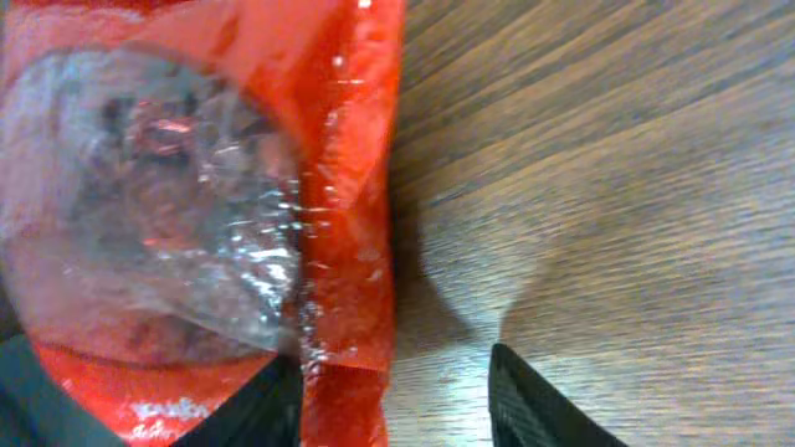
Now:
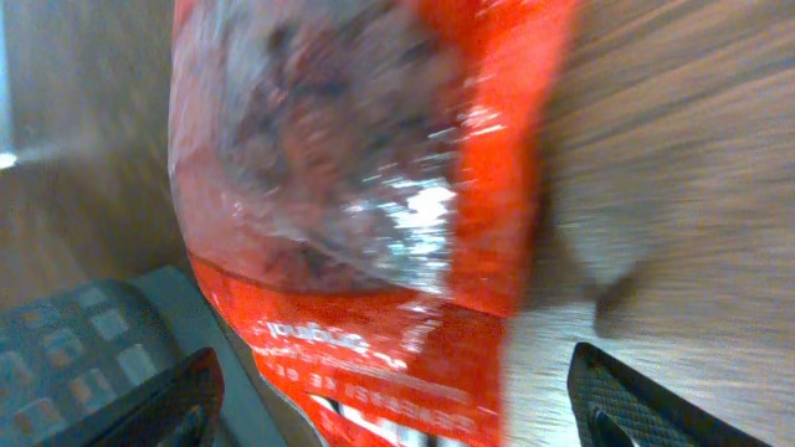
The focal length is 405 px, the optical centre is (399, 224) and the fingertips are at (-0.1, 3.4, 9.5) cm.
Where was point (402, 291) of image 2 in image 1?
[275, 355]
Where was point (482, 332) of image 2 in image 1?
[355, 388]
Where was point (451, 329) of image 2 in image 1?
[324, 390]
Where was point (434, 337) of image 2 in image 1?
[312, 396]
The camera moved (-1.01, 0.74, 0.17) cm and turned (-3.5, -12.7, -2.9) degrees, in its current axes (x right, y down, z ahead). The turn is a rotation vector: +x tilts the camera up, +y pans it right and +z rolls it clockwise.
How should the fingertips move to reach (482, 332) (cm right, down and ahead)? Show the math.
In image 1: (355, 388)
Lens distortion: small
With the camera's turn undone = (355, 388) rotated by (3.5, 12.7, 2.9) degrees = (438, 359)
Parallax in x = 438 - 482 = -44 px
Pixels from centre = 438 - 399 = 39 px
Depth = (focal length · move right - pixels from centre · move ahead) / parallax = (405 · (-1.01) - 39 · 0.17) / (-44) = (-409.05 - 6.63) / (-44) = -415.68 / (-44) = 9.4 cm
Right of the camera = (x - centre x) · depth / focal length = (482 - 399) · 9.4 / 405 = 1.9 cm
Down from the camera = (y - centre y) · depth / focal length = (332 - 224) · 9.4 / 405 = 2.5 cm
Offset = (right, down, depth) - fingertips = (1.9, 2.5, 9.4) - (-0.1, 3.4, 9.5) = (2.0, -0.9, -0.1) cm
Between the fingers? maybe
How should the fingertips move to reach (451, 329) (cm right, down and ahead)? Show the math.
In image 1: (324, 390)
Lens distortion: small
With the camera's turn undone = (324, 390) rotated by (3.5, 12.7, 2.9) degrees = (408, 357)
Parallax in x = 408 - 451 = -43 px
Pixels from centre = 408 - 399 = 9 px
Depth = (focal length · move right - pixels from centre · move ahead) / parallax = (405 · (-1.01) - 9 · 0.17) / (-43) = (-409.05 - 1.53) / (-43) = -410.58 / (-43) = 9.5 cm
Right of the camera = (x - centre x) · depth / focal length = (451 - 399) · 9.5 / 405 = 1.2 cm
Down from the camera = (y - centre y) · depth / focal length = (329 - 224) · 9.5 / 405 = 2.5 cm
Offset = (right, down, depth) - fingertips = (1.2, 2.5, 9.5) - (-0.1, 3.4, 9.5) = (1.3, -0.9, 0.0) cm
Between the fingers? yes
